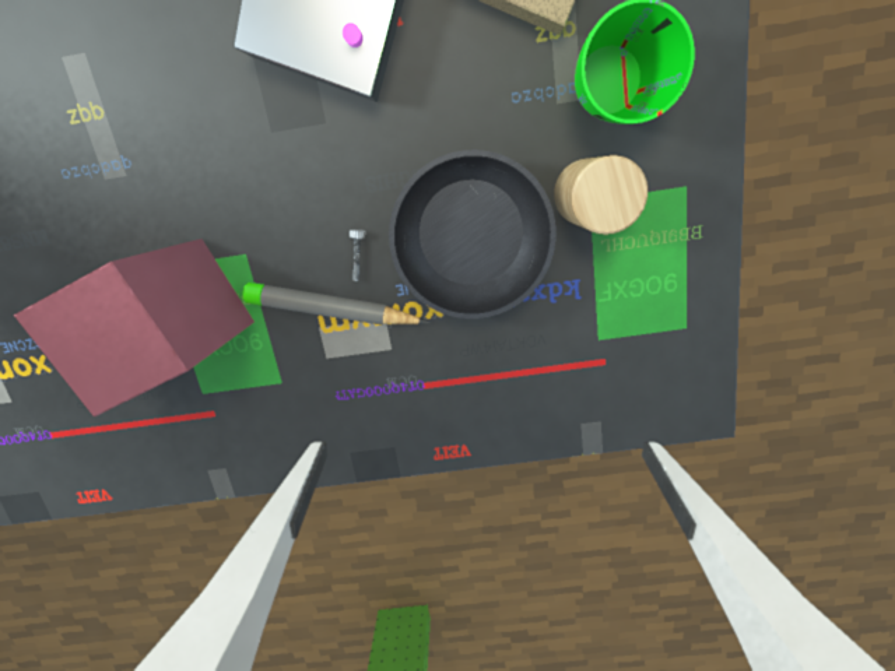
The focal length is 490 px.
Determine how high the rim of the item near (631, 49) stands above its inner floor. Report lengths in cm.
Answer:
4.6
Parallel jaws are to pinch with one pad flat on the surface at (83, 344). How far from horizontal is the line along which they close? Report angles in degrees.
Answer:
90
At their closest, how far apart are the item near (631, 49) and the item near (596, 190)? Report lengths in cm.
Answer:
1.5
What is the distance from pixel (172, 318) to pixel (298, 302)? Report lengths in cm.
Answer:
7.5
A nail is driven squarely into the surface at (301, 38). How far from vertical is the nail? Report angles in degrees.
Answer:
0
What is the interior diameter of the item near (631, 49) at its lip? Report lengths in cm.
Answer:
4.9
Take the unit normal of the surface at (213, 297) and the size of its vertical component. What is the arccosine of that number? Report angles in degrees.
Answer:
90
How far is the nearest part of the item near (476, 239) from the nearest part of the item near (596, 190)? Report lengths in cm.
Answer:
0.7
